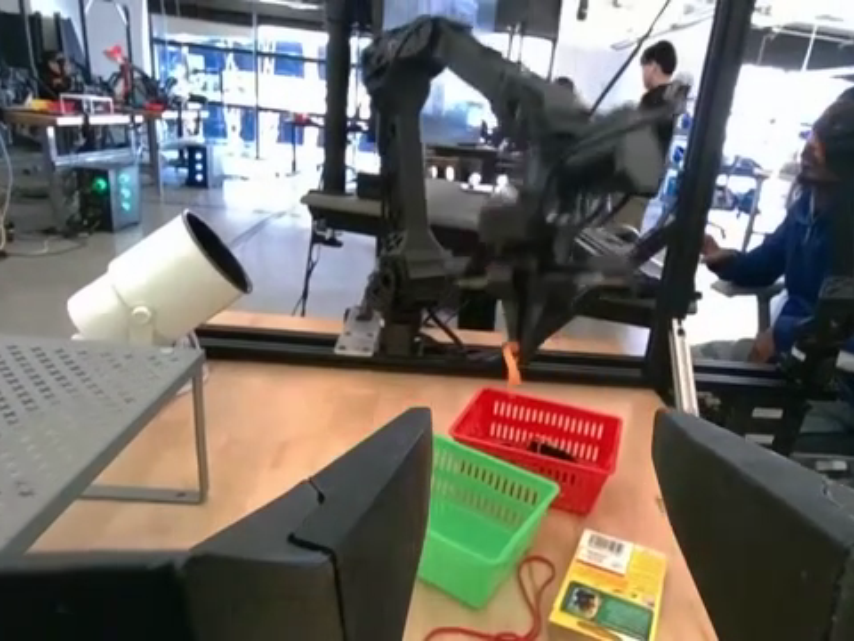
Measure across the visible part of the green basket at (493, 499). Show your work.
Actual size: about 11.4 cm
Edge pixels: (445, 590), (498, 460)
Apparent size = sqrt((498 - 445)^2 + (590 - 460)^2) = 140 px
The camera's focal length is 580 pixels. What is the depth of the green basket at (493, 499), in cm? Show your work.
Depth = focal length * actual size / apparent size = 580 * 11.4 / 140 = 47.2 cm
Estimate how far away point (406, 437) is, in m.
0.091
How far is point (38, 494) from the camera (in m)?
0.271
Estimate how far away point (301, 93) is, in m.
4.220
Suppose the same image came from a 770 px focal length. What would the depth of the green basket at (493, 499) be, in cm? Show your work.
Depth = focal length * actual size / apparent size = 770 * 11.4 / 140 = 62.7 cm
